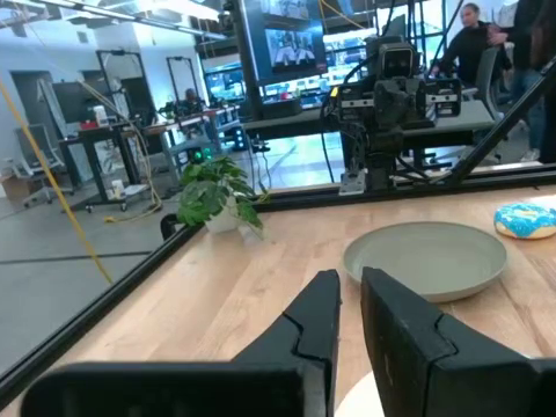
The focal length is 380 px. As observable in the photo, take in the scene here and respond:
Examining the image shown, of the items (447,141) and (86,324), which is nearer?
(86,324)

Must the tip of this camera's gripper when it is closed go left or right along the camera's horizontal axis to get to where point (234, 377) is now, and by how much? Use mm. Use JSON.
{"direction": "left", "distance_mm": 24}

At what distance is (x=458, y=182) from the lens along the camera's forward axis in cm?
70.7

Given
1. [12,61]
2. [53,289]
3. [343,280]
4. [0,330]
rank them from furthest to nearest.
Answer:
[12,61], [53,289], [0,330], [343,280]

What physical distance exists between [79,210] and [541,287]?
14.905ft

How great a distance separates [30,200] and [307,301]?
554.1 centimetres

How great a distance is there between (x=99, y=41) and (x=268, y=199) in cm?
466.3

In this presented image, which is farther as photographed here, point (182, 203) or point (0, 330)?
point (0, 330)

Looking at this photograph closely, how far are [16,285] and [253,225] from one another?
8.782 feet

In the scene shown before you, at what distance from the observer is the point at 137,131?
12.195ft

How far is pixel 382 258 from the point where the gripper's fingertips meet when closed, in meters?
0.406

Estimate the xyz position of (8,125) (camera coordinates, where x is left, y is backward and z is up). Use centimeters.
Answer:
(310.5, -460.6, 95.8)

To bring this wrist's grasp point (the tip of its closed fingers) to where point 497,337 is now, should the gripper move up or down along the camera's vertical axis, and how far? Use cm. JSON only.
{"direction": "down", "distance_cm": 9.8}

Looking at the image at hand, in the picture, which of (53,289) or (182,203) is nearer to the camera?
(182,203)

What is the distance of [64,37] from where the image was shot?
14.675ft

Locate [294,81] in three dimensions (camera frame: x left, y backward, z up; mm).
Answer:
(-66, -1411, 476)

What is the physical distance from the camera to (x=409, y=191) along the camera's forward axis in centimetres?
71.7

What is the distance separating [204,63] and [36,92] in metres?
1.840

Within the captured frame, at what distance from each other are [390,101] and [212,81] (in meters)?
4.209

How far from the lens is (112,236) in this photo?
10.649 ft

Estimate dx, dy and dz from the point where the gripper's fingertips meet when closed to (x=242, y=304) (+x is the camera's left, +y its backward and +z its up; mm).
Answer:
(63, -360, -98)

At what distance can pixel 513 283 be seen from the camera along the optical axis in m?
0.393

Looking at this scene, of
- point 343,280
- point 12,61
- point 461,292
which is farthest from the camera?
point 12,61

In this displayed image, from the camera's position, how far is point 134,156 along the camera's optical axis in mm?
4015

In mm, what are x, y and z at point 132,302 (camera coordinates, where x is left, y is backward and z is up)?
(198, -531, -130)

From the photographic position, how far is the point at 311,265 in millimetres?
531

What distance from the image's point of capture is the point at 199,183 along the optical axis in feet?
2.265
